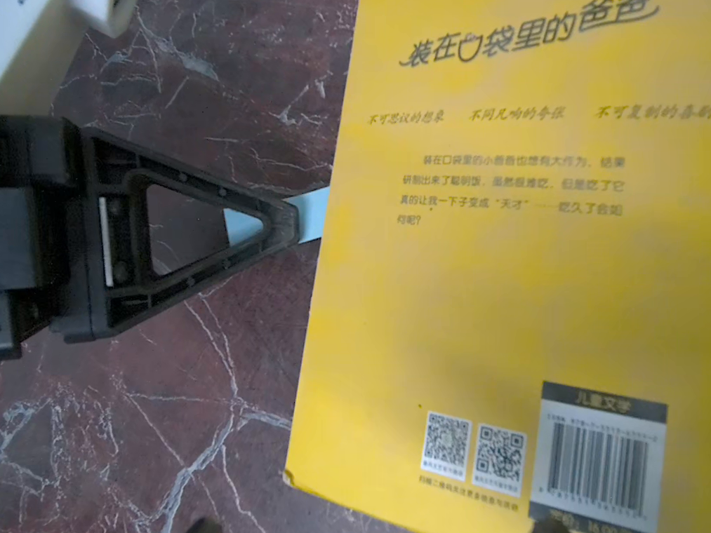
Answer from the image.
Between the pale blue sticky note near <315, 214> and the yellow book near <550, 259>, what's the distance?
[1] 10.0 cm
[2] 4.7 cm
[1]
depth from camera for the pale blue sticky note near <315, 214>
[1] 11.7 cm
[2] 20.7 cm
[2]
Which of the two, pixel <43, 433> or the yellow book near <550, 259>, is further from the camera?
[1] pixel <43, 433>
[2] the yellow book near <550, 259>
[1]
Which one is closer up, pixel <248, 229> or pixel <526, 378>?
[1] pixel <248, 229>
[2] pixel <526, 378>
[2]
dist pixel <526, 378> to pixel <597, 266>?
[1] 4.0 cm
[2] 2.6 cm
[3] 1.7 cm
[4] 1.1 cm
[1]
What depth does the camera see pixel <597, 266> at?
[1] 20.3 cm
[2] 14.5 cm
[2]
Estimate depth: pixel <246, 473>.
[1] 42.3 cm
[2] 21.3 cm
[3] 5.4 cm
[4] 10.7 cm
[2]
is pixel <196, 76> closer than 44 cm to the camera
[1] Yes
[2] No
[1]
